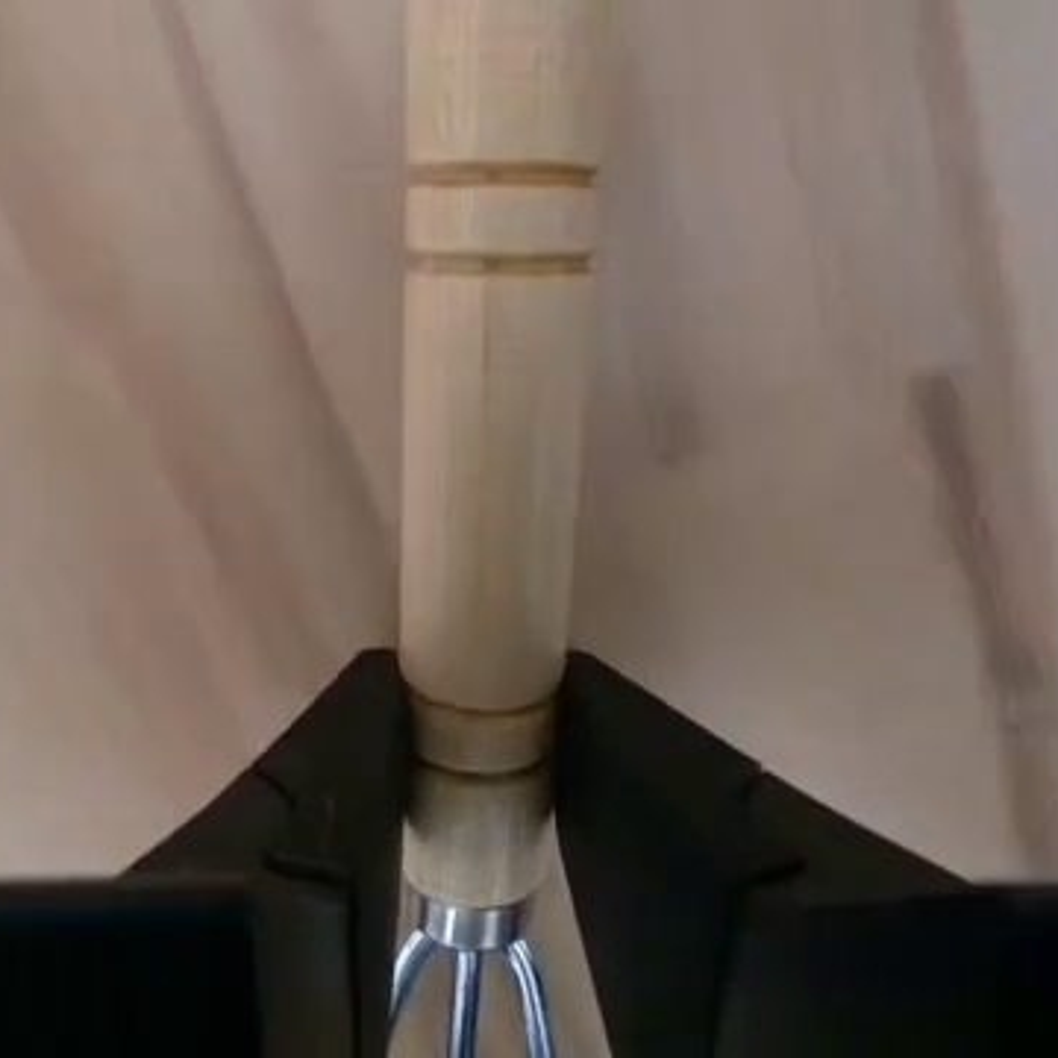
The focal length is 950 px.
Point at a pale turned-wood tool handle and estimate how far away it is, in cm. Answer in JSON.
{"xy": [498, 101], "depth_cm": 7.8}
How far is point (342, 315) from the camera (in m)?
0.101
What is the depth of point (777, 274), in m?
0.099
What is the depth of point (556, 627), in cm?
9.3
